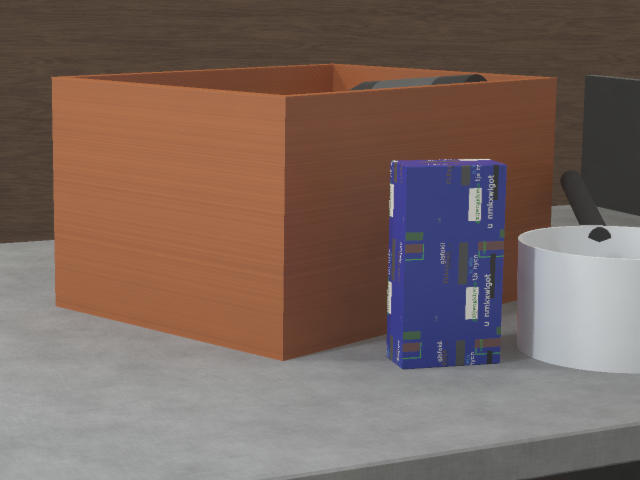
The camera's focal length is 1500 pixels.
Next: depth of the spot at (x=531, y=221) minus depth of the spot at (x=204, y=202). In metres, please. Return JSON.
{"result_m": 0.21}

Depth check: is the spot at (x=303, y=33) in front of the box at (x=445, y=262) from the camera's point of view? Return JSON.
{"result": false}

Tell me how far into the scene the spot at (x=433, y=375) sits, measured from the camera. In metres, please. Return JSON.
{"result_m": 1.21}

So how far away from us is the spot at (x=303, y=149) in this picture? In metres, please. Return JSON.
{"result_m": 1.23}

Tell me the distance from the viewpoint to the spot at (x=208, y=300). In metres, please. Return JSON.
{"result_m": 1.30}

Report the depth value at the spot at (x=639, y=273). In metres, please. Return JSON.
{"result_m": 1.21}

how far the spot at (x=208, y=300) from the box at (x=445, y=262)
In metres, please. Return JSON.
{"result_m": 0.22}

